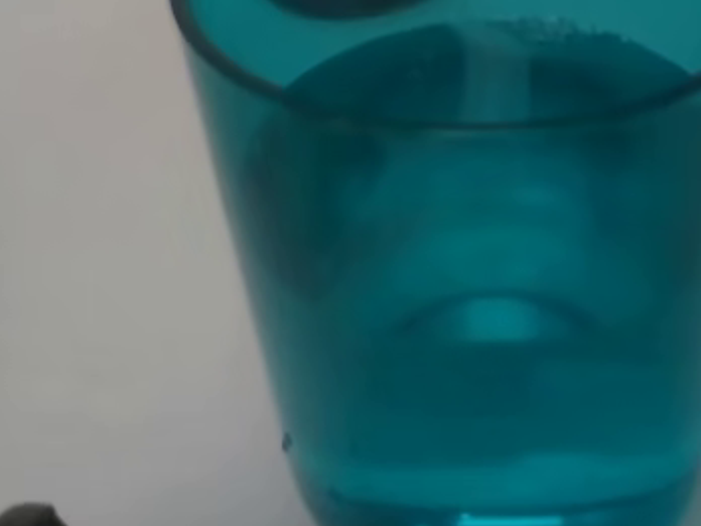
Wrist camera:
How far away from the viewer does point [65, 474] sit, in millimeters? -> 214 mm
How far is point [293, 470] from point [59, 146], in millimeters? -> 116 mm
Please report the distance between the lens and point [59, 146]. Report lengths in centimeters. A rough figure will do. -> 29 cm
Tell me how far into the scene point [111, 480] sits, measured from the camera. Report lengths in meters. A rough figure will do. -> 0.21 m
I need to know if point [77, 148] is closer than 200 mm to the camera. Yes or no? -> no
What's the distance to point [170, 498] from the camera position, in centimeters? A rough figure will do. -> 21 cm
